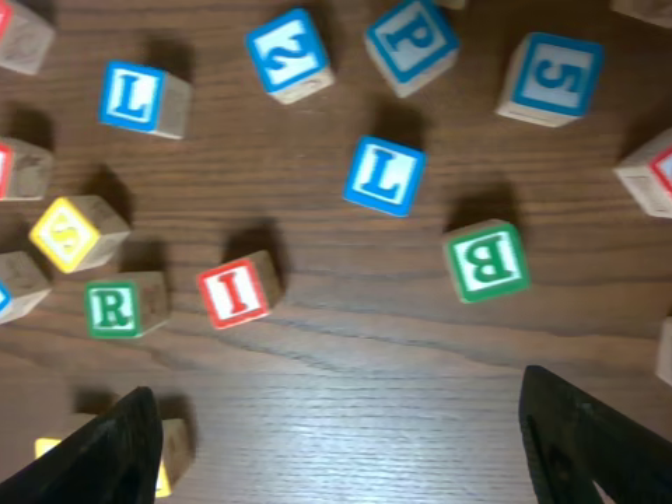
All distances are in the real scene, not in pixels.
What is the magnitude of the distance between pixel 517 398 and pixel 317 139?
17.1cm

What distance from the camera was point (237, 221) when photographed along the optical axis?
0.248 meters

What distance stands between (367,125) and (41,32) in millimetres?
186

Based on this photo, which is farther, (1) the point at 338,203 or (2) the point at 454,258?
(1) the point at 338,203

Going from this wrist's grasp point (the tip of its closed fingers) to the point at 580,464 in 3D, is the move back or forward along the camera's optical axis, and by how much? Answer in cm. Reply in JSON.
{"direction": "back", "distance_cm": 2.1}

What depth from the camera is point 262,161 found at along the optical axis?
242mm

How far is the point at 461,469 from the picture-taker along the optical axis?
0.248 meters

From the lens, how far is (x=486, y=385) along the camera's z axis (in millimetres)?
240

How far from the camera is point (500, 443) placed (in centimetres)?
24.3

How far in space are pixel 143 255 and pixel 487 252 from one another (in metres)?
0.187

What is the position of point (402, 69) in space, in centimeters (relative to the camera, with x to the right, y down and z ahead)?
(2.9, -8.0, 19.8)

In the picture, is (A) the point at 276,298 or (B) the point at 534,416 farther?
(A) the point at 276,298

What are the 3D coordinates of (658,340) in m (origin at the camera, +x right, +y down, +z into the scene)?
(0.159, 0.044, 0.225)

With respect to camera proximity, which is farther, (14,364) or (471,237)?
(14,364)

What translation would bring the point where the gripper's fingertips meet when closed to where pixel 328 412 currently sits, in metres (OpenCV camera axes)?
(-0.002, 0.056, 0.160)

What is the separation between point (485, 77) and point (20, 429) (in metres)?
0.347

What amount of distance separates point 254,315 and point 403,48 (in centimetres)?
14.0

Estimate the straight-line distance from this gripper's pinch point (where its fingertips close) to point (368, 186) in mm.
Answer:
129

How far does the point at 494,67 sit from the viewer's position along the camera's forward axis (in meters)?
0.220

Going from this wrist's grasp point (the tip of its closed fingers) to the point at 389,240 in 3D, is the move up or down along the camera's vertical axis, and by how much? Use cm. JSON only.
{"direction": "up", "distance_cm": 4.1}

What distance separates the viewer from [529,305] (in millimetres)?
232

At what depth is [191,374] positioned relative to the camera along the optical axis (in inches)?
10.40

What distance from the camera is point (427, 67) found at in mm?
196

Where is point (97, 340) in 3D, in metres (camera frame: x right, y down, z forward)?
(-0.144, 0.054, 0.270)

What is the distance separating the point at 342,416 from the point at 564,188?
16.7 centimetres

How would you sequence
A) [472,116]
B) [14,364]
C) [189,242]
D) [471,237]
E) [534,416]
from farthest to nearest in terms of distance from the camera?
[14,364] → [189,242] → [472,116] → [471,237] → [534,416]

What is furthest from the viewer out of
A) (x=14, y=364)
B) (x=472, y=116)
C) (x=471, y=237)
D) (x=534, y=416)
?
(x=14, y=364)
